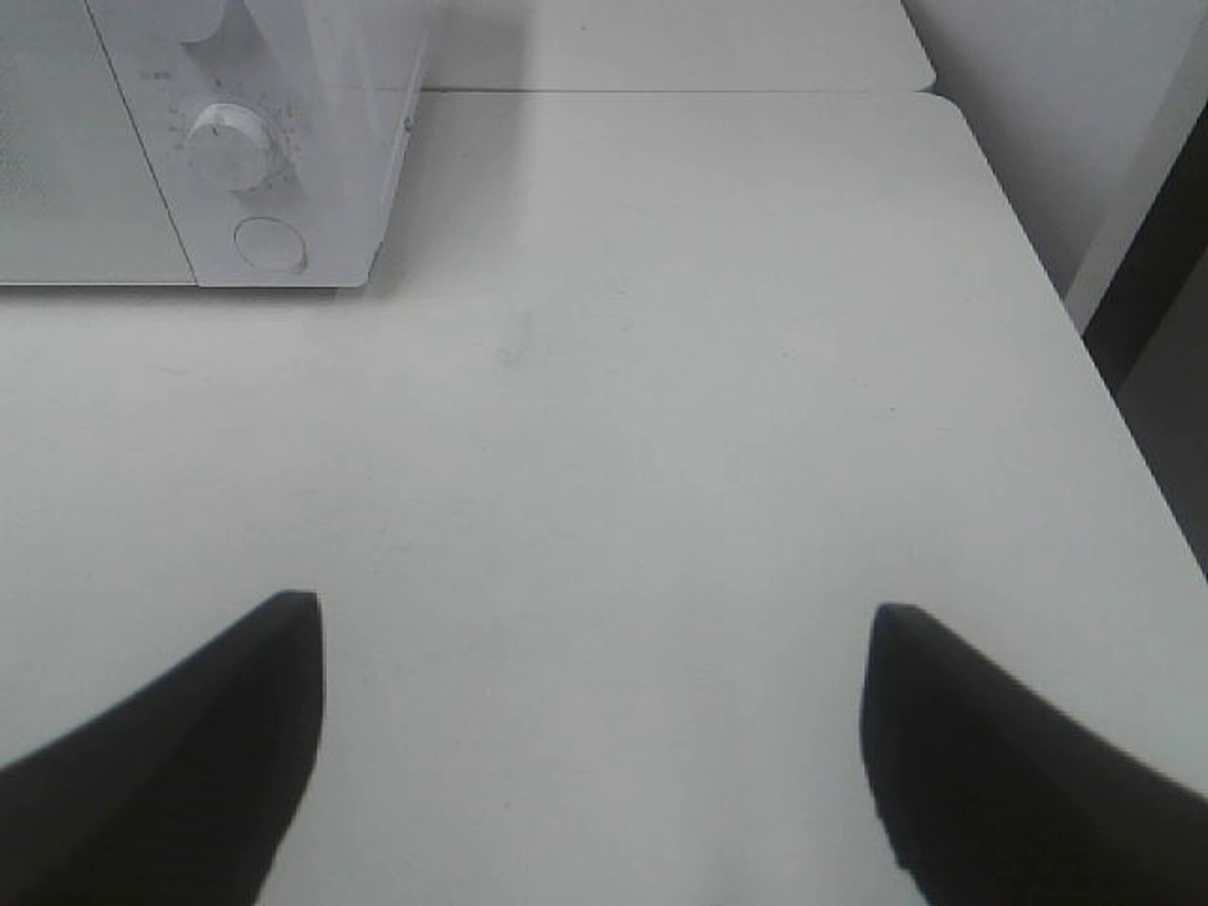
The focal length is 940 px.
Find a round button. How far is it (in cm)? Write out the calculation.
Position in the image: (233, 150)
Edges: (205, 174), (261, 118)
Span in the image = √((261 − 205)² + (174 − 118)²) = 79 px
Real span ≈ 3.8 cm
Depth = focal length × real span ÷ span in the image = 940 × 3.8 ÷ 79 = 45.2 cm
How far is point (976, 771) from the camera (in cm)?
9.4
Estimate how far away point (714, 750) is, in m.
0.36
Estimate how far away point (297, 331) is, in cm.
52.0
